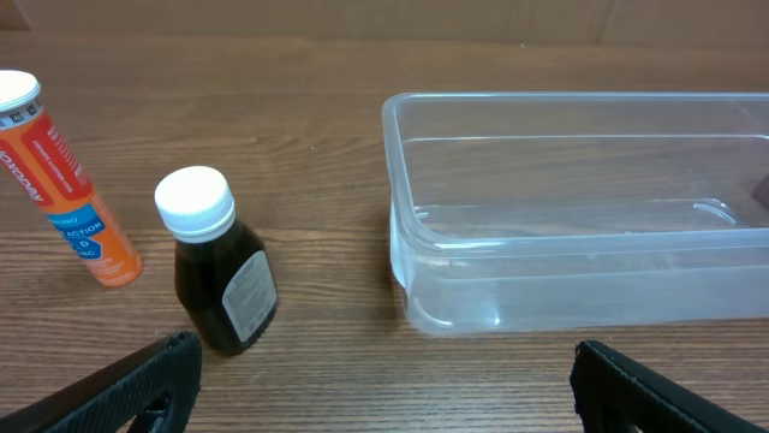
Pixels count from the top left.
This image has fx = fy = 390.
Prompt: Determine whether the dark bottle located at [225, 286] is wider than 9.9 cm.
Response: No

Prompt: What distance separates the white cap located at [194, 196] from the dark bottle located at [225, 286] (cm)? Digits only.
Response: 5.0

